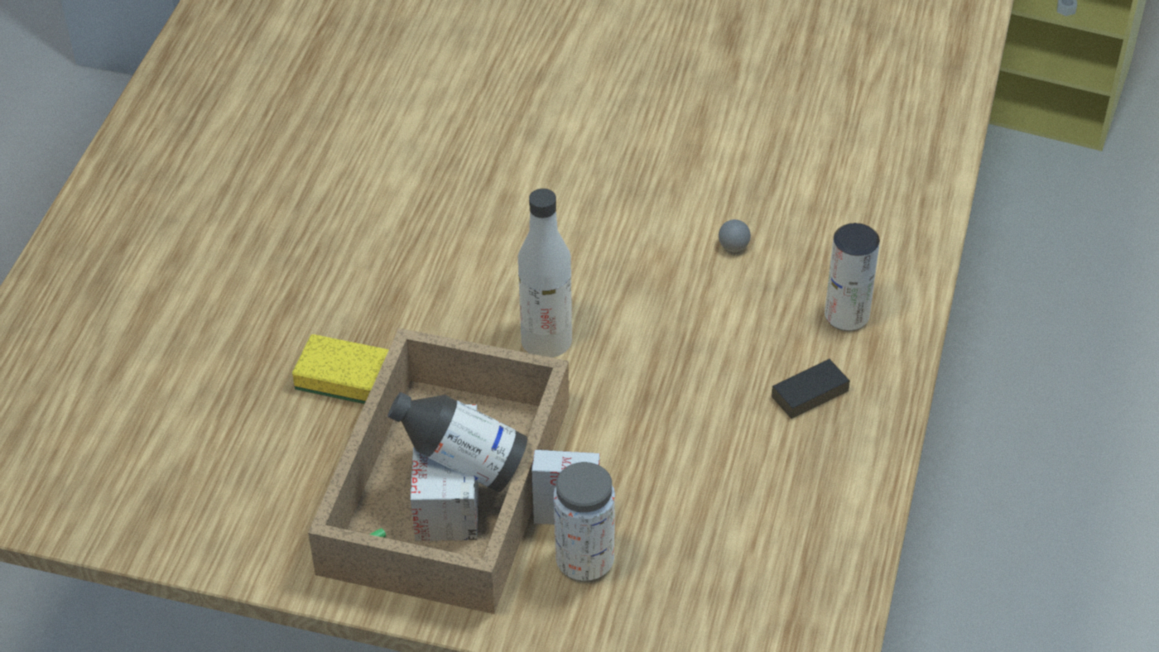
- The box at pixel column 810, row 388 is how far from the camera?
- Approximately 239 centimeters
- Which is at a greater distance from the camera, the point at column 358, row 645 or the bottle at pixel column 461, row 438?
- The point at column 358, row 645
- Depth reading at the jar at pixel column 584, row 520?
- Approximately 215 centimeters
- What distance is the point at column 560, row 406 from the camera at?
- Approximately 235 centimeters
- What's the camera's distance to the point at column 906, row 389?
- Approximately 241 centimeters
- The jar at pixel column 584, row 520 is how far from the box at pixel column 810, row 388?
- Approximately 37 centimeters
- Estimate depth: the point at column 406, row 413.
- Approximately 222 centimeters
